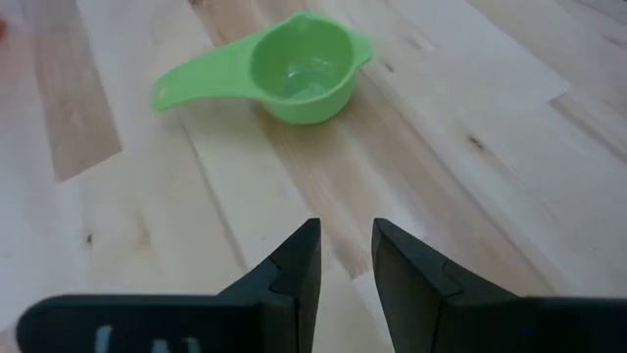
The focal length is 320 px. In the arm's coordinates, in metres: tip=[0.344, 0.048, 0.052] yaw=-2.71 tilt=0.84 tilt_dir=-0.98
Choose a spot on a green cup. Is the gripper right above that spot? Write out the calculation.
Green cup: at (298, 68)
Spot straight below the gripper: (359, 268)
Error right in the image ≈ -0.033 m
Error up in the image ≈ 0.127 m
Image right, in the arm's axes = (cos(yaw), sin(yaw)) = (cos(-2.71), sin(-2.71)) = (-0.908, -0.418)
Image up, in the arm's axes = (-sin(yaw), cos(yaw)) = (0.418, -0.908)
Move = error right × image right + error up × image up = -0.033 × (-0.908, -0.418) + 0.127 × (0.418, -0.908) = (0.083, -0.102) m
Target = tip + move = (0.344, 0.048) + (0.083, -0.102) = (0.427, -0.054) m
Distance to move = √(0.083² + (-0.102)²) = 0.132 m
Lined up (within 0.02 m)? 0.132 ≥ 0.02, so no
